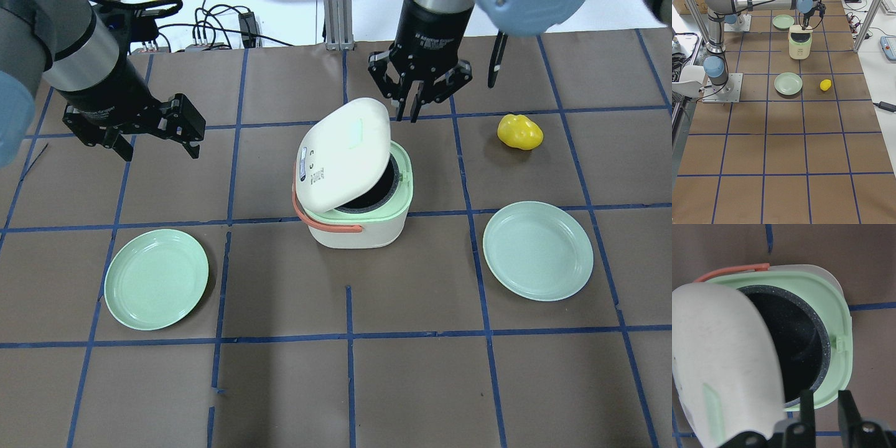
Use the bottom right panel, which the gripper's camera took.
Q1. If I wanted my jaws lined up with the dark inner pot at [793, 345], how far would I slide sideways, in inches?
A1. 1.2 inches left.

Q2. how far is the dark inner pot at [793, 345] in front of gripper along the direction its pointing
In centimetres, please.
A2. Approx. 21.2 centimetres.

